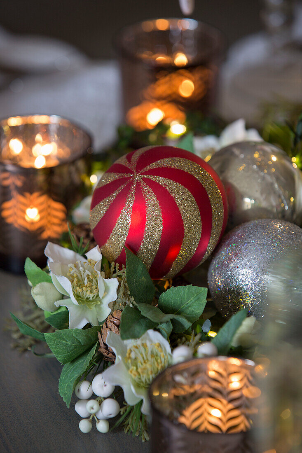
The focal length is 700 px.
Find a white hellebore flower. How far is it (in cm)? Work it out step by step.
Position in the image: (137, 365)
Edge pixels: (126, 401), (148, 330)
Span in the image = √((148 - 126)² + (401 - 330)²) = 74 px
True span ≈ 3.7 cm
Distance = focal length · true span / span in the image = 700 · 3.7 / 74 = 35.0 cm
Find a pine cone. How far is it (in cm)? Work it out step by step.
Position in the image: (104, 332)
Edge pixels: (104, 359), (115, 309)
Span in the image = √((115 - 104)² + (359 - 309)²) = 51 px
True span ≈ 2.7 cm
Distance = focal length · true span / span in the image = 700 · 2.7 / 51 = 37.1 cm
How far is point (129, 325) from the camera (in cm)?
35.9
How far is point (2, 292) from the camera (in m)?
0.486
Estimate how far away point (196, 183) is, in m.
0.393
